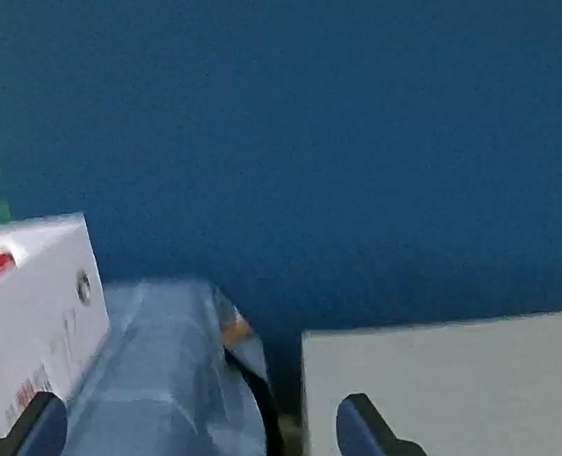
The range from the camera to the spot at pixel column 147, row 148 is 19.3 inches.
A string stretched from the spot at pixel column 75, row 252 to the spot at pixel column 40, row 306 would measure 2.9 inches.
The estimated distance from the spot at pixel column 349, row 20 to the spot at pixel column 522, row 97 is 9.1 inches.
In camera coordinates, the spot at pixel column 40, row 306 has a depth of 9.9 inches.
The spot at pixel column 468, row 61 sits 17.7 inches from the camera.
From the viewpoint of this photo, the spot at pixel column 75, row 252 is 12.5 inches away.
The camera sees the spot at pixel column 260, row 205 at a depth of 20.1 inches.
